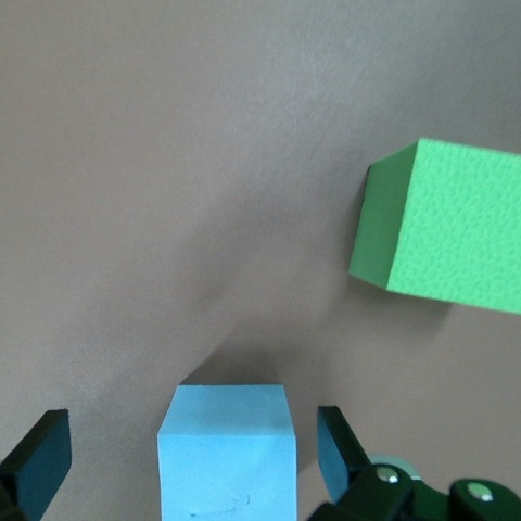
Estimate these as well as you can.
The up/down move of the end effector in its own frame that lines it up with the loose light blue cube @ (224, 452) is 2.1 cm down.
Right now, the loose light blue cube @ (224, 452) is 2.6 cm from the gripper tips.
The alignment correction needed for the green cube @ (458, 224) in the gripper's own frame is 10.3 cm right and 7.4 cm up.
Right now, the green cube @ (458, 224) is 12.7 cm from the gripper tips.
